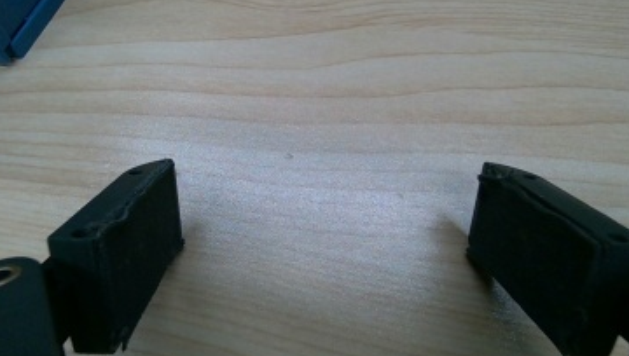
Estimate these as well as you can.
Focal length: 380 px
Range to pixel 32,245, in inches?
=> 3.8 inches
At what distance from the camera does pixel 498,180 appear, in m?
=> 0.081 meters
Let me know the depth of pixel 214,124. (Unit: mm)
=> 117 millimeters
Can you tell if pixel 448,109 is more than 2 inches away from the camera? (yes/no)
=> yes
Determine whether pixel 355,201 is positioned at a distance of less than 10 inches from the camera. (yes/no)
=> yes
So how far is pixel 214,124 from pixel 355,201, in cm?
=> 5.0 centimeters
